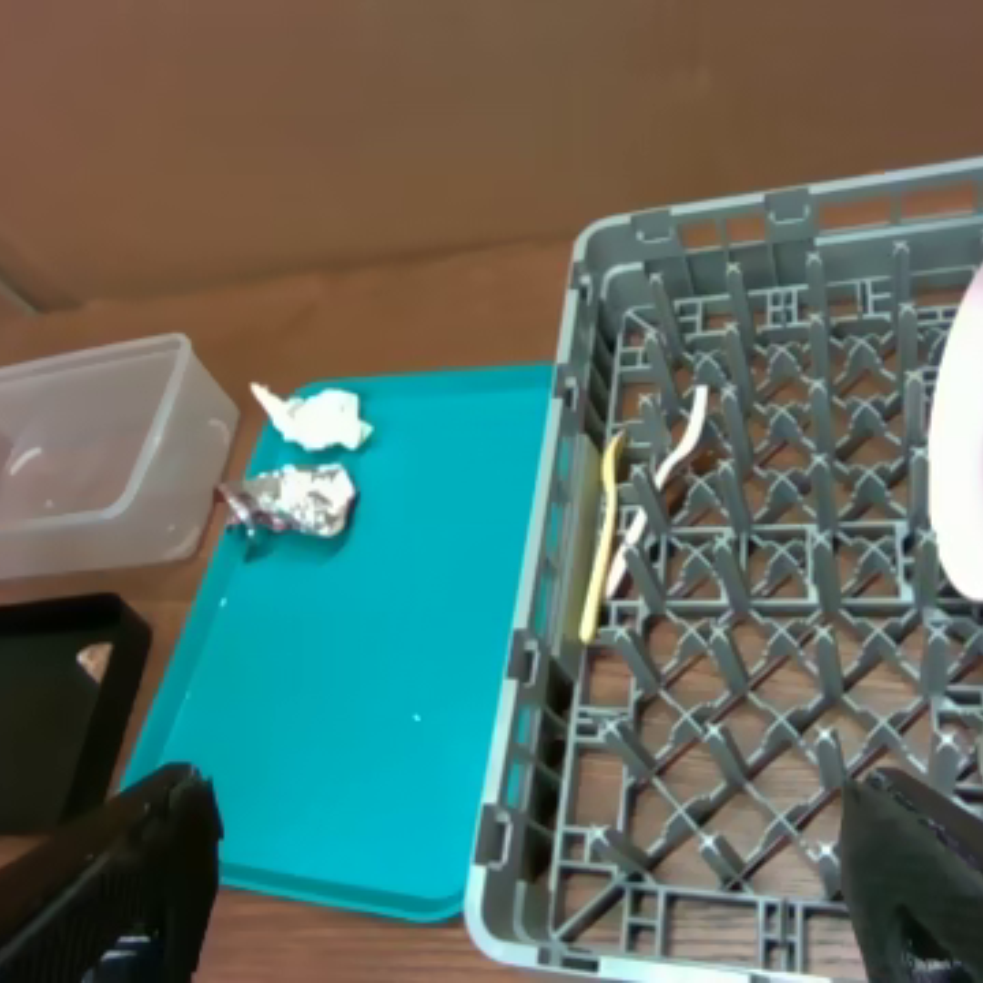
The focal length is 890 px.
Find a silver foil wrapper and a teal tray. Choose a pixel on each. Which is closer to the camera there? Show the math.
Silver foil wrapper: pixel (296, 501), depth ≈ 70.1 cm
Teal tray: pixel (326, 705), depth ≈ 62.5 cm
Depths: 62.5 < 70.1
Answer: teal tray
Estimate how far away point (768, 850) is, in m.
0.47
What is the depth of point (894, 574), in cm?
52.7
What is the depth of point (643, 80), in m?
0.67
